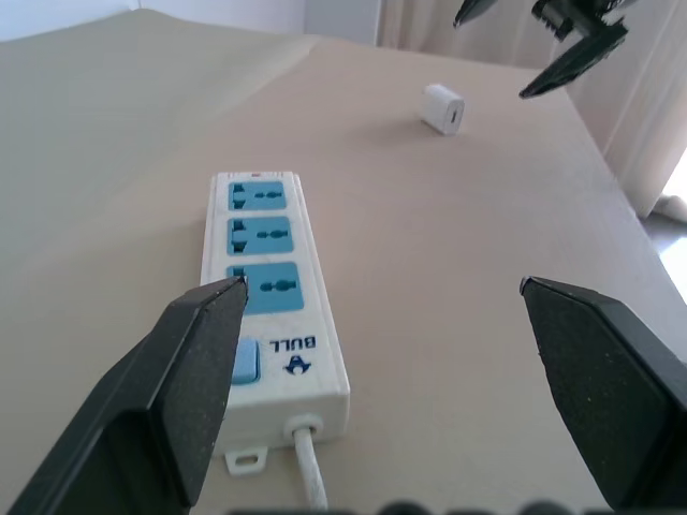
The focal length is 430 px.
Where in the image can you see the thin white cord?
(311,476)

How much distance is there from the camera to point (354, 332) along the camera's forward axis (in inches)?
8.77

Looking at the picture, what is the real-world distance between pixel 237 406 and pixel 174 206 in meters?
0.199

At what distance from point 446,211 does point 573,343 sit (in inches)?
9.71

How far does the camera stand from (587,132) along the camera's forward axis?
47.5cm

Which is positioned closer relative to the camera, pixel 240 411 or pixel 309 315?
pixel 240 411

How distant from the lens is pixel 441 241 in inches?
11.35

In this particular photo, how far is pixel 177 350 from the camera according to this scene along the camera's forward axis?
6.6cm

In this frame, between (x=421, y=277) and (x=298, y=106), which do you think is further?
(x=298, y=106)

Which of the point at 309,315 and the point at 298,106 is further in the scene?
the point at 298,106

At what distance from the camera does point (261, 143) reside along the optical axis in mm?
386

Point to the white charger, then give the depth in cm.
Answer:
(443, 107), 41.7 cm

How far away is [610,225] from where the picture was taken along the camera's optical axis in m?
0.323

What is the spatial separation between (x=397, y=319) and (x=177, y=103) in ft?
1.178

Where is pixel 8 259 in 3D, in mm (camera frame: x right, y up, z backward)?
(-200, 0, -248)

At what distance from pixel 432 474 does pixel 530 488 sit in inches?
1.53

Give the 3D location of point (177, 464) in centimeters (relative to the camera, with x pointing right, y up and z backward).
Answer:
(-2.5, -3.1, -6.4)

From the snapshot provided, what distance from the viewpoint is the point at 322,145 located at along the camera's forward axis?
0.392 m

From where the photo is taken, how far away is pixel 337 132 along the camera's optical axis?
16.46 inches
